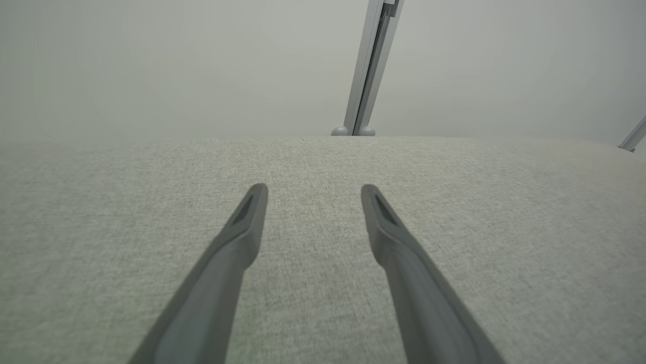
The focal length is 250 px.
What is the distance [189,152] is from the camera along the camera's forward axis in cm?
20.3

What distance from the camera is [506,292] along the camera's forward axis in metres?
0.120

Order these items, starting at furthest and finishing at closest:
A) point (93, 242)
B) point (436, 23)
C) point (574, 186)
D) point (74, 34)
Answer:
point (436, 23) > point (74, 34) > point (574, 186) > point (93, 242)

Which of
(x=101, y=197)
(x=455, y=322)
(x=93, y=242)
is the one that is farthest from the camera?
(x=101, y=197)

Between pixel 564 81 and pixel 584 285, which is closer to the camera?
pixel 584 285

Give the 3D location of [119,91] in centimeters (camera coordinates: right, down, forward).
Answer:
(-35.4, -14.9, 42.1)

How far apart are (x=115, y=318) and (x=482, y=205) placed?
21.6 cm

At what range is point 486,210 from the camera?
0.173 meters

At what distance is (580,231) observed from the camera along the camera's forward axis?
0.167 metres

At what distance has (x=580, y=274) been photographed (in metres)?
0.134

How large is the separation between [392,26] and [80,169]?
510 millimetres

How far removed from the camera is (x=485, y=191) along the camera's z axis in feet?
0.640

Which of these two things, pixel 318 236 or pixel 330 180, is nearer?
pixel 318 236

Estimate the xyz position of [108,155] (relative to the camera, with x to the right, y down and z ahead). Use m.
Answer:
(-0.163, -0.016, 0.185)

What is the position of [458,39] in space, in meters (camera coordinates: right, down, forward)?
(0.285, -0.285, 0.504)

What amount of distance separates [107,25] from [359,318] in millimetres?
522

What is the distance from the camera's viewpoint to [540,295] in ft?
0.395

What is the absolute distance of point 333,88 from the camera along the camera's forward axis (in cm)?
50.8

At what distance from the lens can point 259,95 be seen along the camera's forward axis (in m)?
0.482

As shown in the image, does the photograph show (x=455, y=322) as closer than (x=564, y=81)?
Yes

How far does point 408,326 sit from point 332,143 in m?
0.200

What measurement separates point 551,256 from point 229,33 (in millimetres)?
489

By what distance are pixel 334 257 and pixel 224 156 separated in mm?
128
